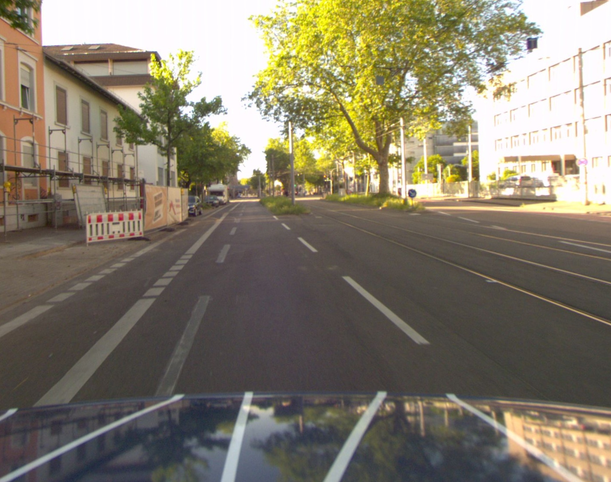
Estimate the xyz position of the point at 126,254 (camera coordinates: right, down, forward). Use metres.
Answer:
(-5.33, 0.41, 11.04)

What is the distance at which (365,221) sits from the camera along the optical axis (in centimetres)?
2001

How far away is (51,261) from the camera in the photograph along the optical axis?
31.7ft

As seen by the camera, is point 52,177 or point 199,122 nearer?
point 52,177

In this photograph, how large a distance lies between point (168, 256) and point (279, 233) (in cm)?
573

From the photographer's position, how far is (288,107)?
3507 cm

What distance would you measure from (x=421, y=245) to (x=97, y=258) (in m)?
9.02

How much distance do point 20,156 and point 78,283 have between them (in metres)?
10.6

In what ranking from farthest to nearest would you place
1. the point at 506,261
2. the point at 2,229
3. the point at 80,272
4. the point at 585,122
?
the point at 585,122 → the point at 2,229 → the point at 506,261 → the point at 80,272

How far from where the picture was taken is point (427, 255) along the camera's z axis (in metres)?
10.2

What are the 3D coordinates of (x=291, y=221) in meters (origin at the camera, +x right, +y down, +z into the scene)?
(-0.94, -1.03, 20.46)

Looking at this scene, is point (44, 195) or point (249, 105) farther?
point (249, 105)

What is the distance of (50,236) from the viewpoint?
44.0ft

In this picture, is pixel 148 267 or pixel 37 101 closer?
pixel 148 267

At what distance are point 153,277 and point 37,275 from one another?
2.57 meters

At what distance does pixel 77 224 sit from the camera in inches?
738

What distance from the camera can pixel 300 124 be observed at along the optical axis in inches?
1555

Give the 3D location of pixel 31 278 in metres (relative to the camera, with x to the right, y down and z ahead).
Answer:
(-5.66, 0.79, 7.45)

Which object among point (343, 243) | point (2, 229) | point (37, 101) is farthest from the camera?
point (37, 101)

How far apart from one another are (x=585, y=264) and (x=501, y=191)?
123 feet

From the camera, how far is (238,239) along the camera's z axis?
45.0 ft

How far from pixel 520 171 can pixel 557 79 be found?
16351 millimetres

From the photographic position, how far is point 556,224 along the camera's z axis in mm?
17231
